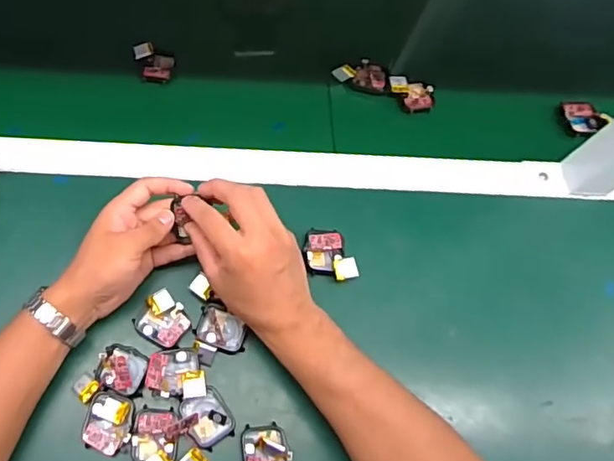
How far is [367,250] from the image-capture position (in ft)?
1.791

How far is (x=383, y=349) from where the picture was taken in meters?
0.499

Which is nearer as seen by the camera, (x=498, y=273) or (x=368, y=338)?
(x=368, y=338)

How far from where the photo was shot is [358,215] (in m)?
0.558

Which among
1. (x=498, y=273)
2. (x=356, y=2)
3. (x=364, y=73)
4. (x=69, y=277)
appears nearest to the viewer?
(x=69, y=277)

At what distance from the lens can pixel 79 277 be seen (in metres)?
0.391

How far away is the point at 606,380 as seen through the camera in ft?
1.729

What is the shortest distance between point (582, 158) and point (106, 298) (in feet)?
1.583

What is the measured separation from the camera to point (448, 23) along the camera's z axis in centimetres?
93.0

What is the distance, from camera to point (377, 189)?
57.6cm

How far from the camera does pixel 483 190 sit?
59.8 centimetres

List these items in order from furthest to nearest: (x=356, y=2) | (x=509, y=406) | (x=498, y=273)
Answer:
(x=356, y=2) → (x=498, y=273) → (x=509, y=406)

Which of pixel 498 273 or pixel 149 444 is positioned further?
pixel 498 273

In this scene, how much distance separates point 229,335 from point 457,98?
1.240 feet

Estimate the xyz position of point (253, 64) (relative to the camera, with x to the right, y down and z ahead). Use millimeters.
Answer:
(-133, -395, 1226)

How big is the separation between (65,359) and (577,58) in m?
0.851

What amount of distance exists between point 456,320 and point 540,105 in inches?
11.05

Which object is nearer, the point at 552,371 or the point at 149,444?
the point at 149,444

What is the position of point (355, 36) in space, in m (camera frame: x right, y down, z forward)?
(0.103, -0.452, 1.246)

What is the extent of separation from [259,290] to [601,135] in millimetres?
376

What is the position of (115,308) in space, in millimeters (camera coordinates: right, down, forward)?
(-170, 70, 432)

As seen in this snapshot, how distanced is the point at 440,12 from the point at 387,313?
61.4cm

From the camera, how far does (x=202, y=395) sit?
42.5cm
